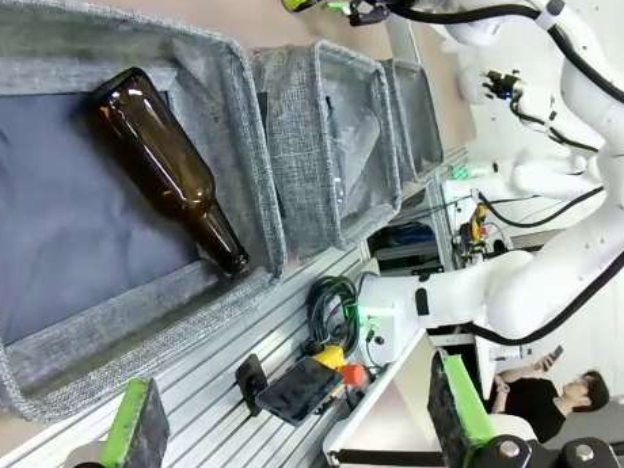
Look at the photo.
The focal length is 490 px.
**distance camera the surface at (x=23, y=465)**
0.374 m

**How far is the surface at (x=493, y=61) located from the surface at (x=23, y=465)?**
3.585 m

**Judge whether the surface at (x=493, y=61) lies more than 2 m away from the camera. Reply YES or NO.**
YES

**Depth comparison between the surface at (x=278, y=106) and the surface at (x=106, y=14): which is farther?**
the surface at (x=278, y=106)

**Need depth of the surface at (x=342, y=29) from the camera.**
0.850 m

